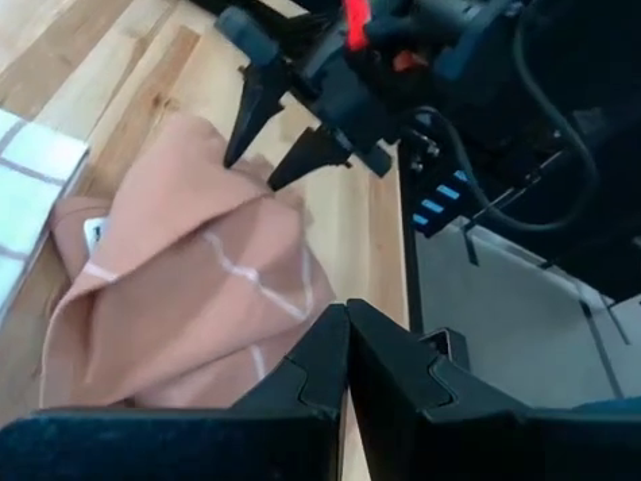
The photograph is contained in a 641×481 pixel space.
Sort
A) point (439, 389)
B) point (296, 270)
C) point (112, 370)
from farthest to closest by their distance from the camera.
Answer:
1. point (296, 270)
2. point (112, 370)
3. point (439, 389)

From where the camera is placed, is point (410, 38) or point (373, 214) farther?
point (373, 214)

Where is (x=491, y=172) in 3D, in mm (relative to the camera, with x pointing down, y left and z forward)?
(-131, -330, 849)

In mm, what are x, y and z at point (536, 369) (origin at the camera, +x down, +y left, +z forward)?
(544, -910, 1848)

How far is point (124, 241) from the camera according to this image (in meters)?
0.28

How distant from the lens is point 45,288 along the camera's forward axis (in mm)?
302

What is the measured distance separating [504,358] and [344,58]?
5.709 ft

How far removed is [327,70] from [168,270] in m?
0.18

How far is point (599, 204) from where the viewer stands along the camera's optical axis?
76.42 inches

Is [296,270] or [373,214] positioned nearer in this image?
[296,270]

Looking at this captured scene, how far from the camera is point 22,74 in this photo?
392 mm

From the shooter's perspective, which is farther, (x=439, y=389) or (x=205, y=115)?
(x=205, y=115)

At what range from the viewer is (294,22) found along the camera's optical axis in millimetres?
680

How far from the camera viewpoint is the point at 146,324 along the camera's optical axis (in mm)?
283

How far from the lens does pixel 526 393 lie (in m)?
1.73

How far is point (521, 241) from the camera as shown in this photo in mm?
2224

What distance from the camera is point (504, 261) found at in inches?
86.32

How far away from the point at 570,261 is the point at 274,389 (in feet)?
8.42

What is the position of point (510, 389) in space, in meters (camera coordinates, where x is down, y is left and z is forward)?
(0.578, -0.736, 1.694)

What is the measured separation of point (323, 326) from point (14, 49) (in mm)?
472

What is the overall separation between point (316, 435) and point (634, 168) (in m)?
2.13

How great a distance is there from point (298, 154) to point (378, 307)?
18.7 centimetres

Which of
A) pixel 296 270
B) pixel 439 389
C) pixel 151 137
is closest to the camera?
pixel 439 389
